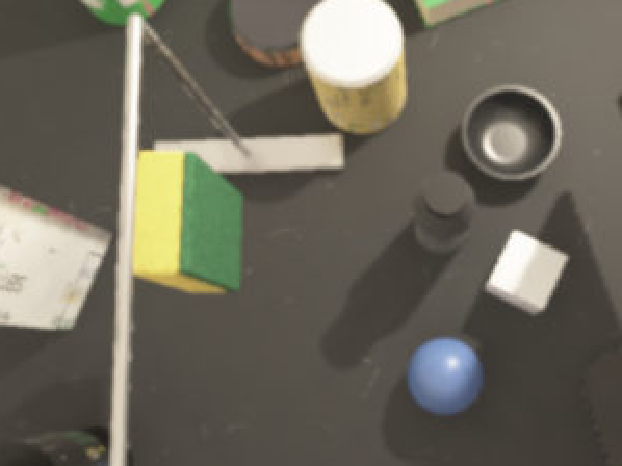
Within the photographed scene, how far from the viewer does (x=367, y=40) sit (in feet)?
1.665

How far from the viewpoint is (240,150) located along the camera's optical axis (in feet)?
1.936

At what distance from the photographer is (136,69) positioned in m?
0.375

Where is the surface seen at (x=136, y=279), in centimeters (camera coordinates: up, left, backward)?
(-3.8, 14.2, -61.7)

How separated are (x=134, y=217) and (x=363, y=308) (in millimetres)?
265

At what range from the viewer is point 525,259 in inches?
20.64

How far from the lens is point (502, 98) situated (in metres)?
0.579

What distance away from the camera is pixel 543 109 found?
566 millimetres

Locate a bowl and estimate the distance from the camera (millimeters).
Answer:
(510, 132), 586 millimeters

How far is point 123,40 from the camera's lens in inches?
26.00

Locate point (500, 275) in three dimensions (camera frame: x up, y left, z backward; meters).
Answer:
(-0.032, -0.145, -0.525)

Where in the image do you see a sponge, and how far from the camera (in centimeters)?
[186,223], 37.0 centimeters

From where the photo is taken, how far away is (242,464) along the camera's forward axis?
57.5cm
